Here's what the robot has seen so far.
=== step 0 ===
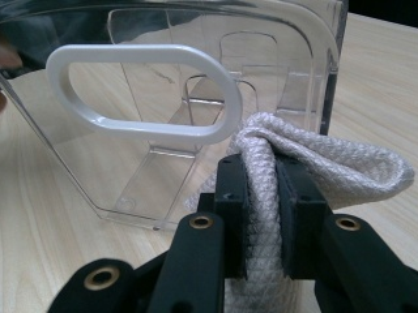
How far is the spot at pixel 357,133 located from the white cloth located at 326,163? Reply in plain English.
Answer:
The distance is about 17.7 centimeters.
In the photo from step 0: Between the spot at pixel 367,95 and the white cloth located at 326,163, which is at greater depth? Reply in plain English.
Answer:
Farther: the spot at pixel 367,95
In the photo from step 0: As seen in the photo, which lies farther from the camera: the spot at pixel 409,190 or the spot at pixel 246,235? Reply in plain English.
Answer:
The spot at pixel 409,190 is farther.
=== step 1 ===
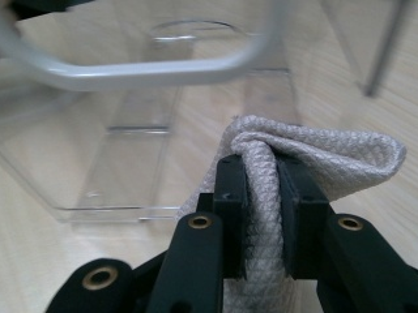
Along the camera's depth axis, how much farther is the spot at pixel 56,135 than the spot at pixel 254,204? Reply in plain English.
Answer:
The gap is 13.8 centimeters.
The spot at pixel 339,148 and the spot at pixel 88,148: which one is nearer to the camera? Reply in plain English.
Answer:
The spot at pixel 339,148.
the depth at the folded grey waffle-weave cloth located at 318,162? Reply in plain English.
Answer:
Around 9.7 centimeters.
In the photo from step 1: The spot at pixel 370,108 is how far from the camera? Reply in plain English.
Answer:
Roughly 21.4 centimeters.
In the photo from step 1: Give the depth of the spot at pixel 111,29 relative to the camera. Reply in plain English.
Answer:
The spot at pixel 111,29 sits about 35.7 centimeters away.
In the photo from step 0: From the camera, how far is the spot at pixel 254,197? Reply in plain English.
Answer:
The depth is 8.7 centimeters.
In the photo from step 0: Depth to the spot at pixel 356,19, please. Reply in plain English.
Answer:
It's about 43.1 centimeters away.
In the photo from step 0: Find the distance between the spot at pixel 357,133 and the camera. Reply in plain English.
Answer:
The spot at pixel 357,133 sits about 24.4 centimeters away.
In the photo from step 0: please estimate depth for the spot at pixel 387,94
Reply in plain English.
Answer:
It's about 28.0 centimeters away.
